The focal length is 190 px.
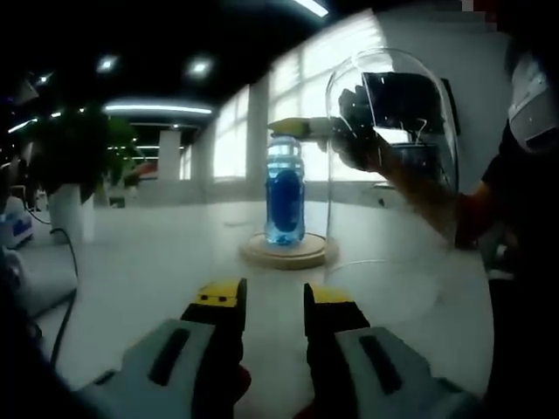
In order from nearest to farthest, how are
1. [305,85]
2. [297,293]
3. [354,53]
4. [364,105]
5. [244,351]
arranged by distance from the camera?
1. [244,351]
2. [297,293]
3. [364,105]
4. [354,53]
5. [305,85]

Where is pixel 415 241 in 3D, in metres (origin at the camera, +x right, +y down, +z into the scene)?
(0.302, 0.086, 0.344)

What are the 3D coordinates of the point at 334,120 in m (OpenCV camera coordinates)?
(0.093, -0.153, 0.308)

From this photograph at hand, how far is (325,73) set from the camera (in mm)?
1535

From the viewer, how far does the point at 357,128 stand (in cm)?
29.8

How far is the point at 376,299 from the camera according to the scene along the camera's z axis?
0.569 ft

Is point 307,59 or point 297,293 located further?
point 307,59

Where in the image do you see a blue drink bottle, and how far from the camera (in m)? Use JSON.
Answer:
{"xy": [284, 196], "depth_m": 0.302}

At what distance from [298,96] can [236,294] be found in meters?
2.212

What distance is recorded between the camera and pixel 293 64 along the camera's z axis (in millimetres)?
1846

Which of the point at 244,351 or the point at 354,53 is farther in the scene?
the point at 354,53

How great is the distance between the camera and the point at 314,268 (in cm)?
27.1

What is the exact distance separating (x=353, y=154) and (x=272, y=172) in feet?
0.488

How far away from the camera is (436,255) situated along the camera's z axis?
9.89 inches

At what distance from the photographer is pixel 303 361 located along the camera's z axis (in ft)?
0.329

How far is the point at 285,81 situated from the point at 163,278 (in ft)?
8.085

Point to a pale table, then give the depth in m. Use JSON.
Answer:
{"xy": [156, 271], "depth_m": 0.237}

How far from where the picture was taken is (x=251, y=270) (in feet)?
0.885

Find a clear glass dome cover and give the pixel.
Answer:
(392, 157)

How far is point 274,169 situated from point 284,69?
7.927 ft
